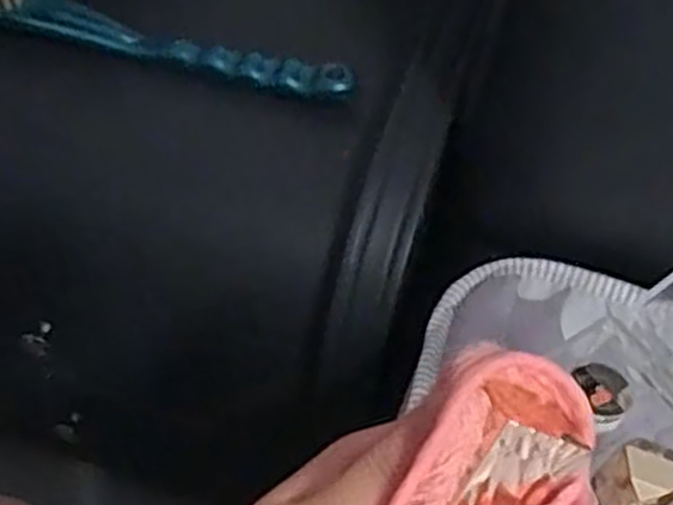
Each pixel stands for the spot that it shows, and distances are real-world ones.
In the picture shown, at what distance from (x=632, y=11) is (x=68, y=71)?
1.144ft

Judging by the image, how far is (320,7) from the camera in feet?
2.362

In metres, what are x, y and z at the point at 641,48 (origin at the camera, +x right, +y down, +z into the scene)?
(0.146, -0.097, 0.440)

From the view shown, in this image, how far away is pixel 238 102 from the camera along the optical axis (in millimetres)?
555

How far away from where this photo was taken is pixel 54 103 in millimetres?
589

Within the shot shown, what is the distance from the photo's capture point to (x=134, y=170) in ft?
2.018

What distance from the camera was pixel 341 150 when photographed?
1.893ft

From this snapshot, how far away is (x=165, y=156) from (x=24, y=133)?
109 mm

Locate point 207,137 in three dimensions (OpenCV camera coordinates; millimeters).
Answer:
(-90, -78, 582)

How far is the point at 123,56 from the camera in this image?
549 millimetres

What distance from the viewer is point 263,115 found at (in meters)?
0.562

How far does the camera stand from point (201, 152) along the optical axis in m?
0.593

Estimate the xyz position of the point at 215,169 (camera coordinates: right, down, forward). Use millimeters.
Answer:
(-87, -58, 600)

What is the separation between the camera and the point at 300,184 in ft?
1.963
